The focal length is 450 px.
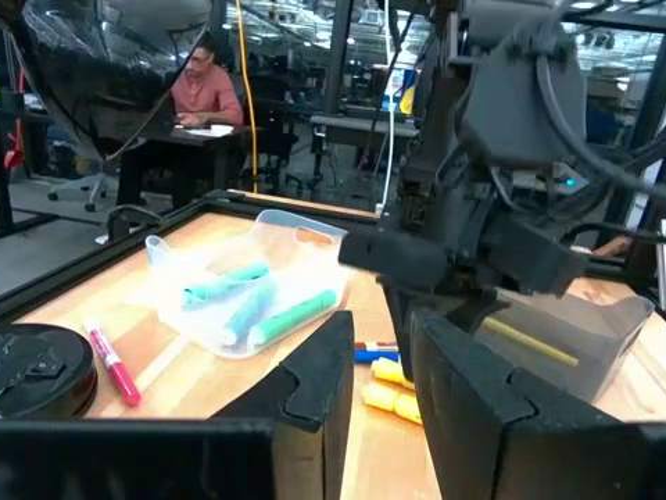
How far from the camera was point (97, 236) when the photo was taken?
9.093 feet

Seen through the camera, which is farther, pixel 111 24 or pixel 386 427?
pixel 386 427

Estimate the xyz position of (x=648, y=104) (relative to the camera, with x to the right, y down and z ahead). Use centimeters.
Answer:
(213.5, -98.0, 298.3)

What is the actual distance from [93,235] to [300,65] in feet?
6.03

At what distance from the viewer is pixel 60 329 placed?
0.37m

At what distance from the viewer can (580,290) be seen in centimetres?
65.8

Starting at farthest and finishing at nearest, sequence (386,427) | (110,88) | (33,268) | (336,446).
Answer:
(33,268)
(386,427)
(110,88)
(336,446)

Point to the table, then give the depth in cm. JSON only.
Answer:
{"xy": [183, 381], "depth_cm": 37.2}

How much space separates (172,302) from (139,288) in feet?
0.25

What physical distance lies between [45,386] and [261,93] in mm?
3319

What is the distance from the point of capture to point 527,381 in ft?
0.23

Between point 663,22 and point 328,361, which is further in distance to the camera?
point 663,22

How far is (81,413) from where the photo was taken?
0.32 m

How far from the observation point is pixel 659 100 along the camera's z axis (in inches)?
112.33

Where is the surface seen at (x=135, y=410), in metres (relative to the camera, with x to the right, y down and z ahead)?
(-0.148, 0.120, 0.335)

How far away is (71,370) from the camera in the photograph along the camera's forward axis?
324 millimetres

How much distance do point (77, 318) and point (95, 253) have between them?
5.49 inches

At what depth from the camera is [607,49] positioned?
3001 millimetres
